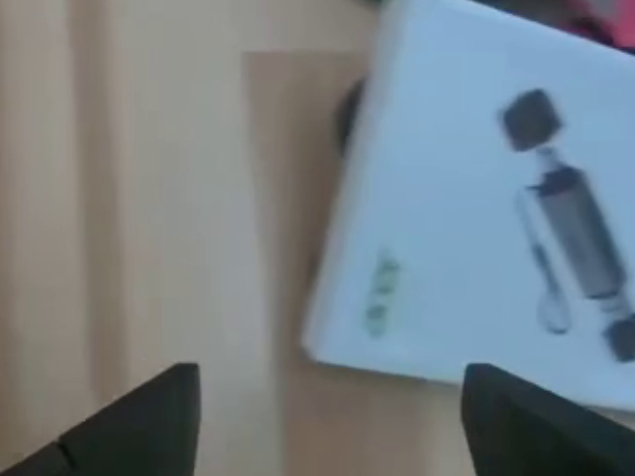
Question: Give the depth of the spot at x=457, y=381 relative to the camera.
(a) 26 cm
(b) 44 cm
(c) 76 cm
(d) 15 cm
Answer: d

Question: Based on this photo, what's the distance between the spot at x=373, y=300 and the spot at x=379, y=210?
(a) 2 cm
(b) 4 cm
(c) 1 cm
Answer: a

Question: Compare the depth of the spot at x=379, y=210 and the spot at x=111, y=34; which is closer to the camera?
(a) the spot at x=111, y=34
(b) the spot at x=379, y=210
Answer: b

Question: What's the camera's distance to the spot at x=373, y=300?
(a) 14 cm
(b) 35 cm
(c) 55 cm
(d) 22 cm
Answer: a

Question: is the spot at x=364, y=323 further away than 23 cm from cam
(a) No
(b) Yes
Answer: a

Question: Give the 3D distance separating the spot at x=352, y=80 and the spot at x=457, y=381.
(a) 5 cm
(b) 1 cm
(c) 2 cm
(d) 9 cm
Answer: d

